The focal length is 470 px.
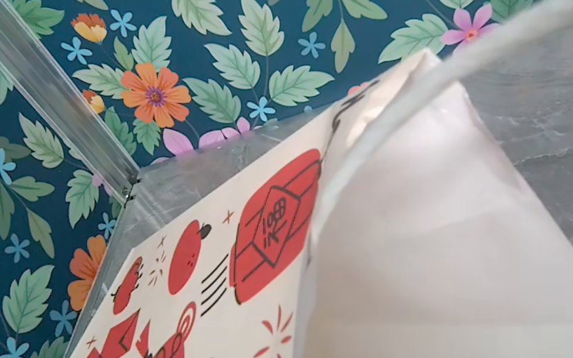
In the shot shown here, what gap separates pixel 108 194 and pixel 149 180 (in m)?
0.095

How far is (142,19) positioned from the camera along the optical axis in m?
0.521

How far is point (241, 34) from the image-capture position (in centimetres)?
52.3

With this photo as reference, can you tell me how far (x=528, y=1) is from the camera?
0.476 meters

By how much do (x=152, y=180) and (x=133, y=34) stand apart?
0.164 metres

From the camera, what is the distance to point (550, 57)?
1.438 ft

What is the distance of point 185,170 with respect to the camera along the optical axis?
56.4 cm

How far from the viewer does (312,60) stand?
0.536 metres

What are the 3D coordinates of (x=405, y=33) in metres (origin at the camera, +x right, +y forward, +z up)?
(0.128, 0.507, 0.148)

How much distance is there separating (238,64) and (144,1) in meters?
0.119

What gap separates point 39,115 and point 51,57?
2.62 inches

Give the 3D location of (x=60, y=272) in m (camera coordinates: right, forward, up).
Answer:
(-0.261, 0.548, -0.100)

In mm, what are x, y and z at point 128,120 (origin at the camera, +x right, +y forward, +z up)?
(-205, 612, 71)

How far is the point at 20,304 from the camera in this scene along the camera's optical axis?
1.621 feet

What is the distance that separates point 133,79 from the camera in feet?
1.876

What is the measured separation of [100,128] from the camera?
24.25 inches

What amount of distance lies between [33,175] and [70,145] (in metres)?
0.071
